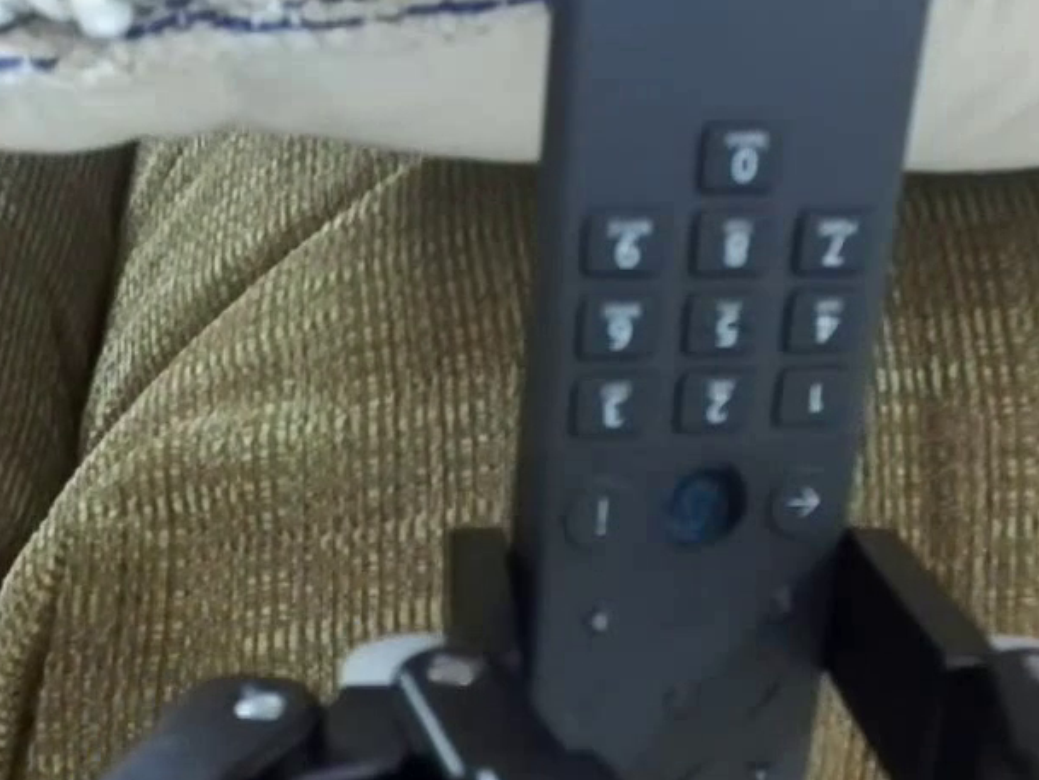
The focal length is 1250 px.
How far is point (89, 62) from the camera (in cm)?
19.5
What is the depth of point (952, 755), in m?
0.131
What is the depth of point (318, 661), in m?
0.266
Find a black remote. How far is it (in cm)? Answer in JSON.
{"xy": [736, 33], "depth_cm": 13.9}
